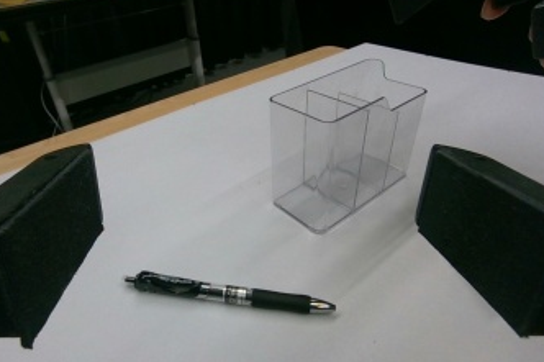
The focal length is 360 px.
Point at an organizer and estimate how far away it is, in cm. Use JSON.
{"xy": [325, 184], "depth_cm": 26.2}
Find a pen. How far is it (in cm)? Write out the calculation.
Position in the image: (151, 282)
Opposite edges: (125, 278), (334, 310)
Size in pixels = sqrt((334 - 125)^2 + (310 - 278)^2) = 211 px
Real size ≈ 14.8 cm
Depth = focal length * real size / size in pixels = 360 * 14.8 / 211 = 25.3 cm
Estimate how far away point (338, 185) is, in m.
0.272
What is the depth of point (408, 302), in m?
0.235
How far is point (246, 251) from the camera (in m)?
0.285
